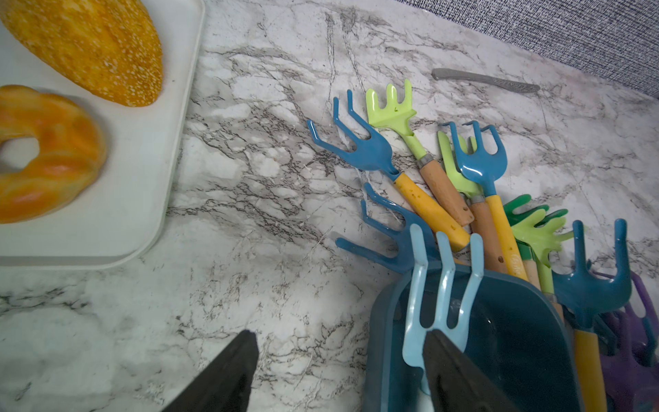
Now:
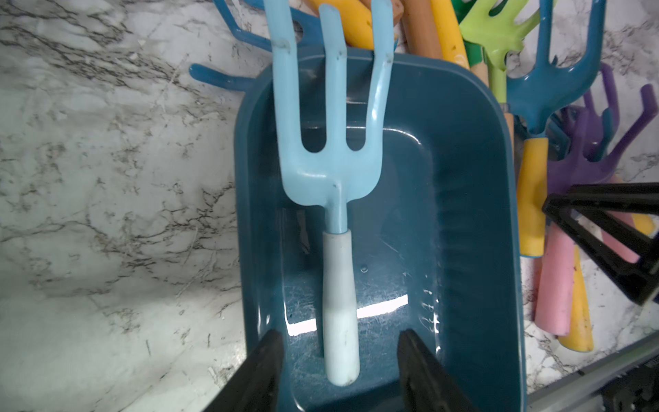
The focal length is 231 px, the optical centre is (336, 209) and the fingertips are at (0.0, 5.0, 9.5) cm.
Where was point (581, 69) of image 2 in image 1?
[616, 286]
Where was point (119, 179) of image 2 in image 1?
[272, 305]
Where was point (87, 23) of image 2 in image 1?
[282, 202]
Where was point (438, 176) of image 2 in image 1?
[502, 349]
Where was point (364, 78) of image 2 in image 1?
[460, 279]
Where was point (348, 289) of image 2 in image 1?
out of view
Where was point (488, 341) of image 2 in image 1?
out of view
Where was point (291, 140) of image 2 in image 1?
[413, 319]
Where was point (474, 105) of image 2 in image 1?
[538, 310]
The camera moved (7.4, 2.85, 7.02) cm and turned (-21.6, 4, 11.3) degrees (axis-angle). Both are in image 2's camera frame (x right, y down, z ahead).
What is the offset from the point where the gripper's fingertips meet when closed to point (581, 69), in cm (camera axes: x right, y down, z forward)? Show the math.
Match in image 1: (616, 286)
Lens distortion: small, but non-square pixels can throw off triangulation
Estimated depth ≈ 18.2 cm
Right of the camera ≈ 19.3 cm
Down from the camera ≈ -10.5 cm
Offset = (right, down, depth) − fingertips = (19.3, -10.5, 18.2) − (0.0, 5.0, 9.5) = (19.3, -15.5, 8.7) cm
Between the fingers? no
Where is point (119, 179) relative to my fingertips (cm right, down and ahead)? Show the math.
Match in image 1: (272, 305)
Lens distortion: small
Corrected for the turn = (272, 305) rotated by (21.6, -4, -11.3) degrees = (271, 225)
Disparity in x = 271 − 119 = 152 px
Pixels from centre = 271 − 336 = -65 px
Depth = (focal length × move right − pixels from centre × move ahead) ÷ disparity = (231 × 7.4 − (-65) × 7.02) ÷ 152 = (1709.4 − (-456.3)) ÷ 152 = 2165.7 ÷ 152 = 14.2 cm
Right of the camera = (x − centre x) × depth ÷ focal length = (119 − 336) × 14.2 ÷ 231 = -13.3 cm
Down from the camera = (y − centre y) × depth ÷ focal length = (179 − 209) × 14.2 ÷ 231 = -1.8 cm
Offset = (right, down, depth) − fingertips = (-13.3, -1.8, 14.2) − (0.0, 5.0, 9.5) = (-13.3, -6.8, 4.7) cm
Between the fingers? no
